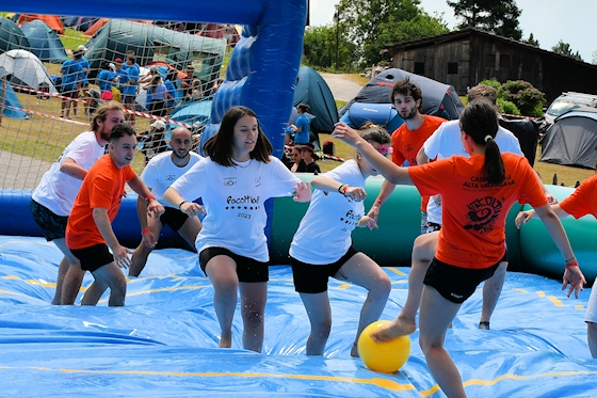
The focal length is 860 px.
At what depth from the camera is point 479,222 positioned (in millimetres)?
3970

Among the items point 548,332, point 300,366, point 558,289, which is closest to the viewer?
point 300,366

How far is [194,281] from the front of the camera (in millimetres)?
7237

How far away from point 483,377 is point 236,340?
1809 millimetres

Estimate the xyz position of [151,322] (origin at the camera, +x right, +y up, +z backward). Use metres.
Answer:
(-0.94, -0.79, -5.52)

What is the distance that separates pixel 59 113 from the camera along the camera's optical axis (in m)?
13.1

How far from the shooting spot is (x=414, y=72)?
1501 inches

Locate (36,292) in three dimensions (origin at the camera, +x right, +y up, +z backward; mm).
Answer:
(-2050, -734, -6778)

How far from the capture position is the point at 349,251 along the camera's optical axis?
16.1 feet

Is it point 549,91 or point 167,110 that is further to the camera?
point 549,91

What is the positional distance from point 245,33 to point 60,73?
4.47 metres

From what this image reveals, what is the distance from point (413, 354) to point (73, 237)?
2.29 metres

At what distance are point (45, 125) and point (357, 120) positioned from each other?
31.6 ft

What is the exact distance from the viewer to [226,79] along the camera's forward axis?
338 inches

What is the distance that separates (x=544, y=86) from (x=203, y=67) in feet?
101

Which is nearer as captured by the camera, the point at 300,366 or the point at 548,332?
the point at 300,366

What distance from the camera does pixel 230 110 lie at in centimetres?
477

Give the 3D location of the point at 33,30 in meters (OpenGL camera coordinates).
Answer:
(-3.90, 2.48, -12.63)

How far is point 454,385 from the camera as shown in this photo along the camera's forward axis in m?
3.89

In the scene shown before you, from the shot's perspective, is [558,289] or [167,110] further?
[167,110]

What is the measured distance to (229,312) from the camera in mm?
4750

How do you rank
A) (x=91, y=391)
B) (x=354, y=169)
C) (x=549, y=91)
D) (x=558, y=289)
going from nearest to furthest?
(x=91, y=391)
(x=354, y=169)
(x=558, y=289)
(x=549, y=91)

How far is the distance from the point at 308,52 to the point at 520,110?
108 ft
